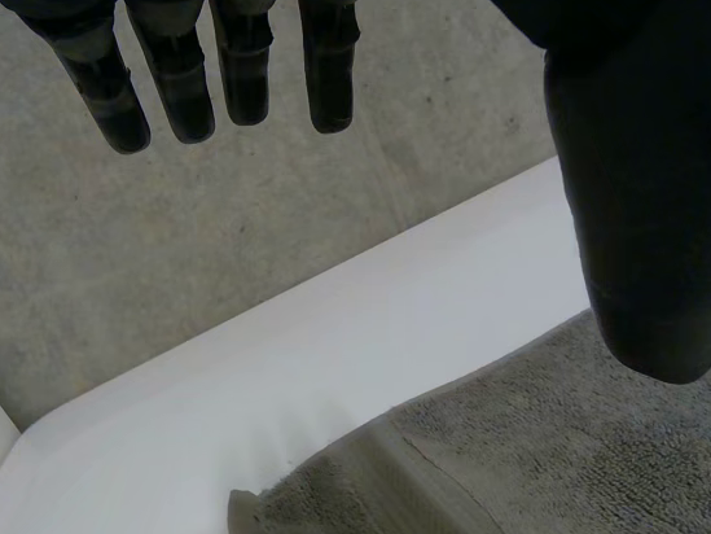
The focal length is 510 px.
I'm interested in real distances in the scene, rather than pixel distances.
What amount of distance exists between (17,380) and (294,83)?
506 mm

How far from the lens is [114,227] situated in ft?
2.013

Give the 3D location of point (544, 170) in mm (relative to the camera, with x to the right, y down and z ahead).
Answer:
(274, -140, 746)

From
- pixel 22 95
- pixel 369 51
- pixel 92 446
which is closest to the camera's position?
pixel 92 446

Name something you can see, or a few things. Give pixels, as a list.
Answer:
- towel (538, 486)

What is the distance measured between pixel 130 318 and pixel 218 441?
308mm

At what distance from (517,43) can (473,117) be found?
4.87 inches

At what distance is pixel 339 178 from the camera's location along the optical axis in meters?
0.693

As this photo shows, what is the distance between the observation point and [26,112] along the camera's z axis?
1.852ft

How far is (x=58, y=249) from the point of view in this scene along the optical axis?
598 mm

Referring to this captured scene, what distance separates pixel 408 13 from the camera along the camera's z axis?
683 mm

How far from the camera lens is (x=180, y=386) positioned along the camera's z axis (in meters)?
0.527

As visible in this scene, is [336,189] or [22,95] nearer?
[22,95]

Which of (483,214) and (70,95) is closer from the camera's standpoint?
(70,95)

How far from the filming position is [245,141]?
64.5 centimetres

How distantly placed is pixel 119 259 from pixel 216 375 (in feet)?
0.711

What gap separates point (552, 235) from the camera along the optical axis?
1.780ft

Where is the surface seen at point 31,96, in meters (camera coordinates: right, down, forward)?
(-0.364, -0.192, 0.564)
